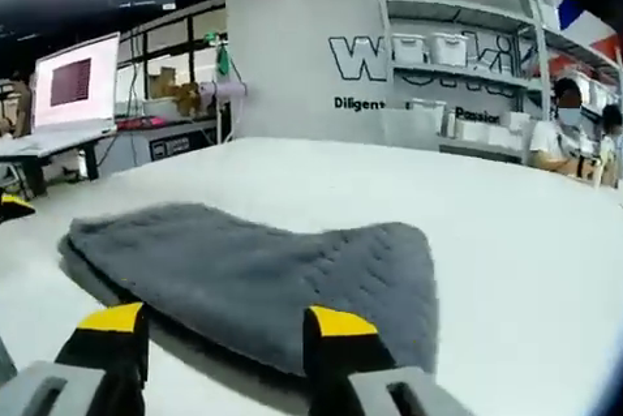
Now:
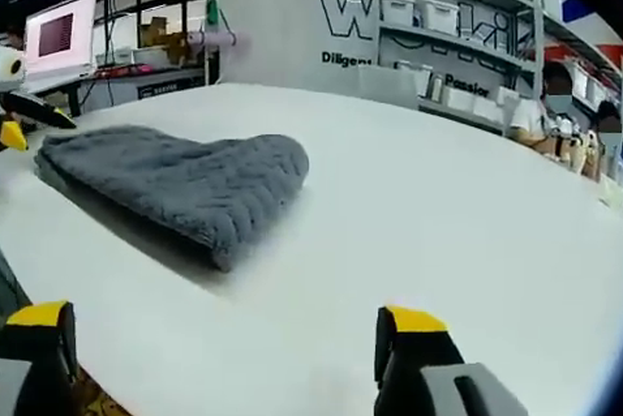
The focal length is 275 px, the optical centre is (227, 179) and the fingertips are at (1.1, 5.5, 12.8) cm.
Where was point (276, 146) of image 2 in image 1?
[409, 241]
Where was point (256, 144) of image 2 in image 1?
[381, 238]
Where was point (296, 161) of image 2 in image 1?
[428, 257]
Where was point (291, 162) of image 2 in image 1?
[426, 260]
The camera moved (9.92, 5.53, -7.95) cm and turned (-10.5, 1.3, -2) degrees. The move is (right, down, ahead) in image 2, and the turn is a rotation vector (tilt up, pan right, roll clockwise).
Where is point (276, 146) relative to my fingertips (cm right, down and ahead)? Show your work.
Same point in image 1: (409, 241)
Lens distortion: too large to triangulate
Estimated depth: about 29.1 cm
Right of the camera = (x - centre x) * depth / focal length = (276 - 227) * 29.1 / 275 = 5.2 cm
Down from the camera = (y - centre y) * depth / focal length = (146 - 179) * 29.1 / 275 = -3.5 cm
Offset = (right, down, depth) - fingertips = (5.2, -3.5, 29.1) - (1.1, 5.5, 12.8) = (4.1, -9.0, 16.3) cm
Would closing now pinch that exact spot? no
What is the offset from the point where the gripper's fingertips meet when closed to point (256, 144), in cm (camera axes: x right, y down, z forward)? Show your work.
Same point in image 1: (381, 238)
Lens distortion: too large to triangulate
Estimated depth: about 29.5 cm
Right of the camera = (x - centre x) * depth / focal length = (256 - 227) * 29.5 / 275 = 3.1 cm
Down from the camera = (y - centre y) * depth / focal length = (144 - 179) * 29.5 / 275 = -3.8 cm
Offset = (right, down, depth) - fingertips = (3.1, -3.8, 29.5) - (1.1, 5.5, 12.8) = (2.0, -9.3, 16.7) cm
Would closing now pinch that exact spot? no
